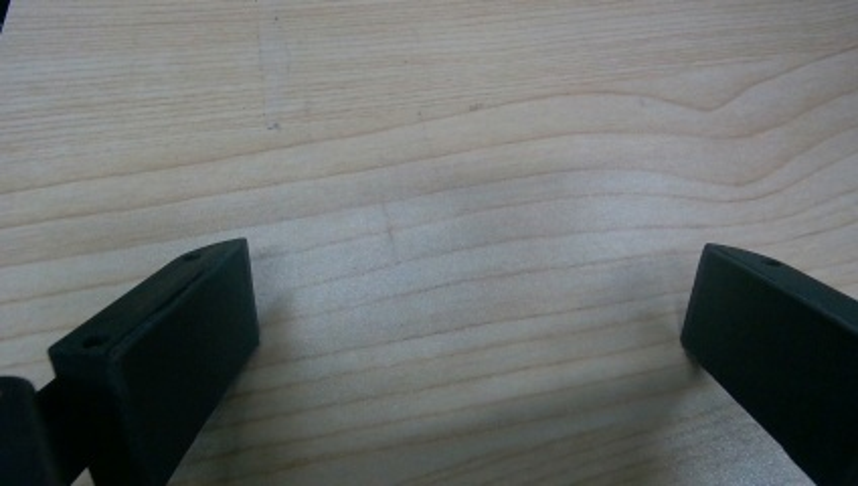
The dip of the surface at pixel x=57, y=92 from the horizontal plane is 0°.
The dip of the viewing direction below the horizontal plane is 67°.
